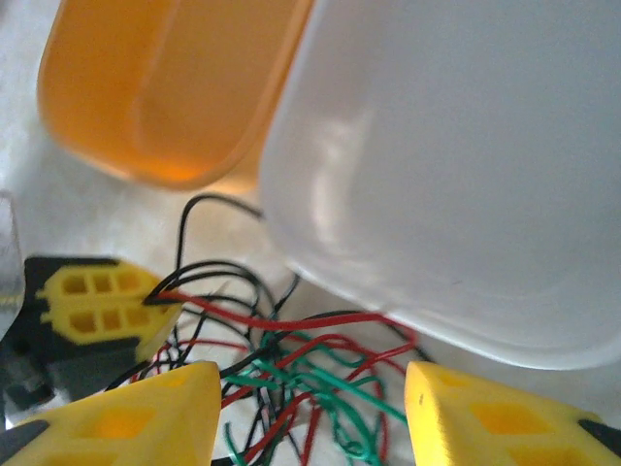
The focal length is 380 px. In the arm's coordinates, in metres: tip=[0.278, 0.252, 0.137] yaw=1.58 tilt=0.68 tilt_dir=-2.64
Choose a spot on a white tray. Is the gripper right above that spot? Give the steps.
White tray: pixel (441, 170)
Where the gripper would land: (392, 330)
Offset right in the image ~ 0.030 m
Offset up in the image ~ 0.086 m
Image right, in the arm's axes = (cos(yaw), sin(yaw)) = (cos(1.58), sin(1.58)) = (-0.009, 1.000)
Image up, in the arm's axes = (-sin(yaw), cos(yaw)) = (-1.000, -0.009)
Move = offset right * image right + offset up * image up = 0.030 * (-0.009, 1.000) + 0.086 * (-1.000, -0.009) = (-0.086, 0.029) m
Goal = tip + move = (0.278, 0.252) + (-0.086, 0.029) = (0.192, 0.281) m
Length of the move = sqrt((-0.086)**2 + 0.029**2) = 0.091 m
Lined up (within 0.02 m)? 0.091 >= 0.02, so no
